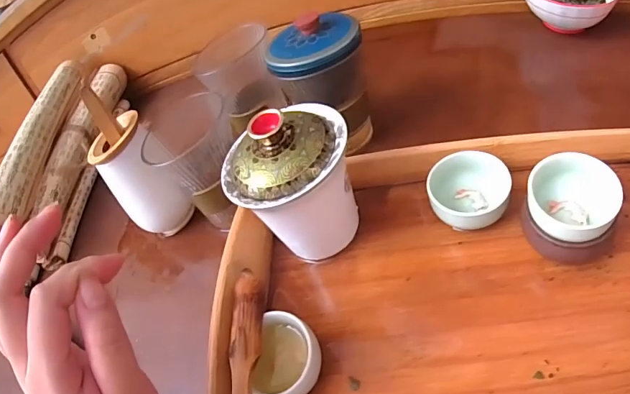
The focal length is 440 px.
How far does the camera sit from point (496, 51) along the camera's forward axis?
1.429 ft

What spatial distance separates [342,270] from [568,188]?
0.540ft

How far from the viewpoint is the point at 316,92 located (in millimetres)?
352

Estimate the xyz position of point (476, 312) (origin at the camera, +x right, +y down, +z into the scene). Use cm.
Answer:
(10.0, 7.2, 25.6)

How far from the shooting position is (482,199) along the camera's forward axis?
0.30 meters

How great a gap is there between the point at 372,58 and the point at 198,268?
28.6cm

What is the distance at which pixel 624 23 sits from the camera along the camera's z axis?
1.355 ft

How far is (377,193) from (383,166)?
2.3cm

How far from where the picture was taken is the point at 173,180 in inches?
13.55

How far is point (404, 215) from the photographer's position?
1.069 ft

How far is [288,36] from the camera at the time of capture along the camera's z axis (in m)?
0.34

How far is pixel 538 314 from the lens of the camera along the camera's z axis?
0.787 feet

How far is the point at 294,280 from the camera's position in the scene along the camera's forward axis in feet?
1.04

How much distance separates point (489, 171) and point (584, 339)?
0.457ft

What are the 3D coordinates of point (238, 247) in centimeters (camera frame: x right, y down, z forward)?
(-5.6, 3.4, 31.4)

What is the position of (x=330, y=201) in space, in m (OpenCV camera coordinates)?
(0.010, 0.003, 0.288)
